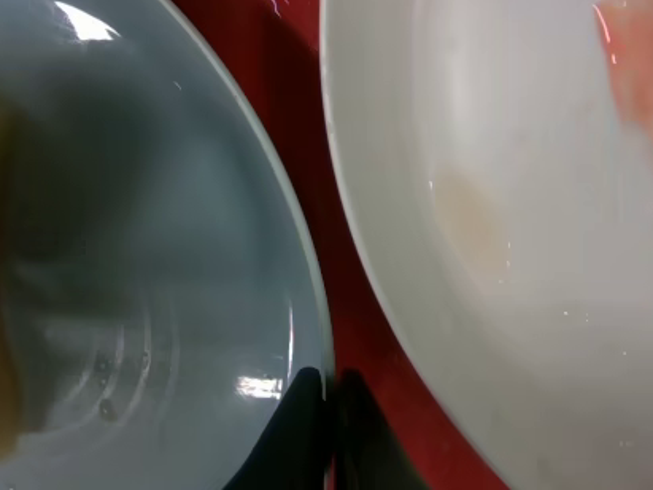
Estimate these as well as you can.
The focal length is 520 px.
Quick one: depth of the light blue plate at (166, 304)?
114 mm
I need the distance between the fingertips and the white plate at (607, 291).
54 mm
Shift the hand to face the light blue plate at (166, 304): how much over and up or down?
left by 36 mm / up by 3 mm
